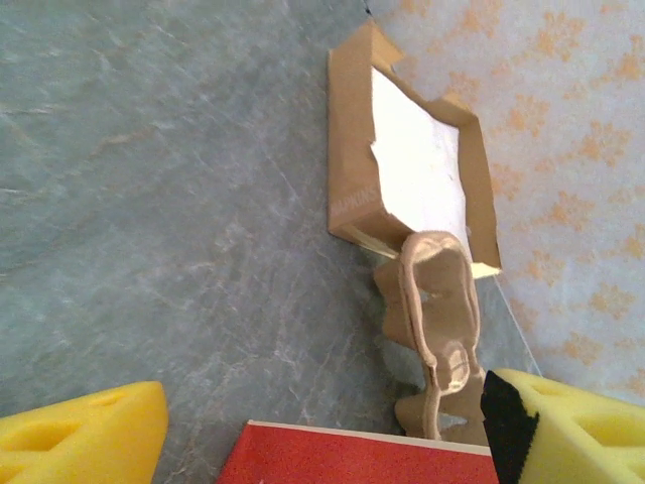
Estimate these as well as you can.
more distant: point (357, 295) or point (504, 237) - point (504, 237)
depth of point (198, 50) - 11.2 in
shallower of point (627, 95) and point (162, 383) - point (162, 383)
point (109, 338) depth - 7.7 in
Euclidean distance point (198, 50) to point (627, 95) - 18.8 in
point (42, 97) depth value - 8.0 in
